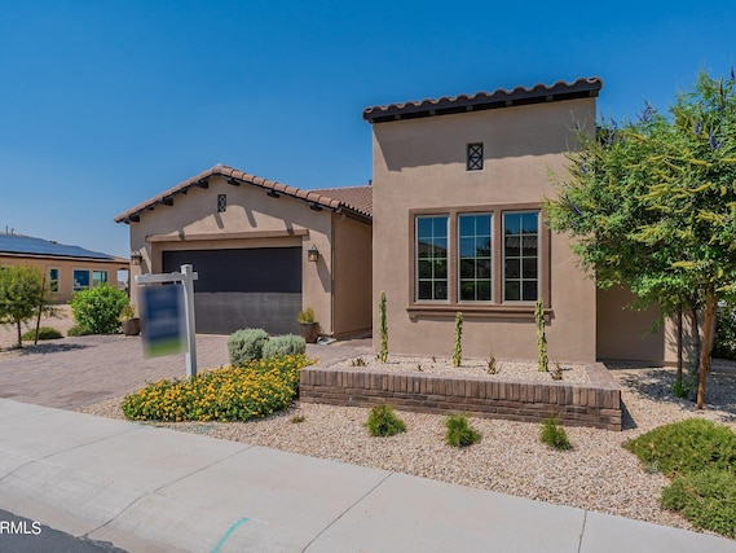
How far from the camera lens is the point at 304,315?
12.4 metres

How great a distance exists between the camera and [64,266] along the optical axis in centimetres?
3130

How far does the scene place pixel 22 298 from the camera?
11638 millimetres

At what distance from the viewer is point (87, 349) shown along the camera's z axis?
12.2 metres

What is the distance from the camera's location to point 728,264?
5244 mm

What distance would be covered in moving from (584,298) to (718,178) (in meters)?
3.93

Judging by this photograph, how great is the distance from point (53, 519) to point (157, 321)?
10.2 ft

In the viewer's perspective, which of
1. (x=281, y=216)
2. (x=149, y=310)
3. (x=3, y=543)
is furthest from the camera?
(x=281, y=216)

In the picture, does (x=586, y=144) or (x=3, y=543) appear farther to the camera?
(x=586, y=144)

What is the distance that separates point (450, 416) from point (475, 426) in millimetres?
370

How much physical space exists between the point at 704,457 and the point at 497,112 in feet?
22.9

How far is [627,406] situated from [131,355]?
1040 cm

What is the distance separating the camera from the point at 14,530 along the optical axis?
3568mm

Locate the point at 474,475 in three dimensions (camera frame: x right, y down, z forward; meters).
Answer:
(0.99, 1.86, 4.34)

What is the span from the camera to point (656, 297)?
20.7ft

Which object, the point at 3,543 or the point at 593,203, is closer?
the point at 3,543

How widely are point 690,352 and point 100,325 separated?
1597 centimetres

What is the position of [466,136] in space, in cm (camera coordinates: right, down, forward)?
(198, -282, 940)

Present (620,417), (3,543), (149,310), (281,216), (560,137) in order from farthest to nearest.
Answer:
(281,216) → (560,137) → (149,310) → (620,417) → (3,543)

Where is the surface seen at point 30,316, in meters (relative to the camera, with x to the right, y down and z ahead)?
(-8.77, 1.04, 11.93)

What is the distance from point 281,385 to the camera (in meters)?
6.73

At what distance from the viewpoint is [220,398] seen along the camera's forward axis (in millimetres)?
6240

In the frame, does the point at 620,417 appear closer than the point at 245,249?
Yes
